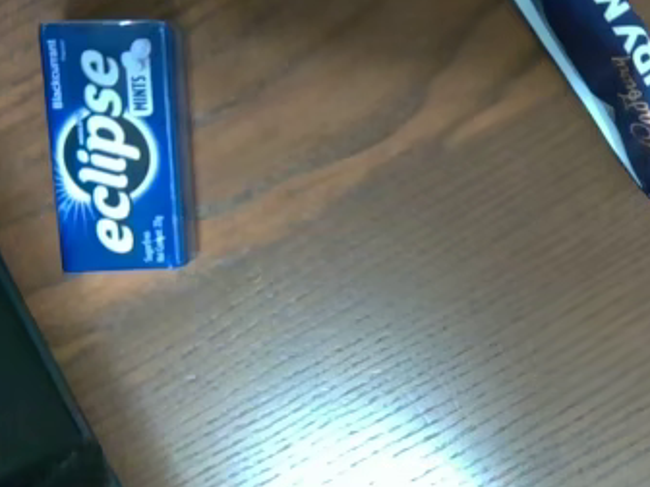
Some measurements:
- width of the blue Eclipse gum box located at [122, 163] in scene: 4 centimetres.
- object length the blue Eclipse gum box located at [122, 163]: 8 centimetres.
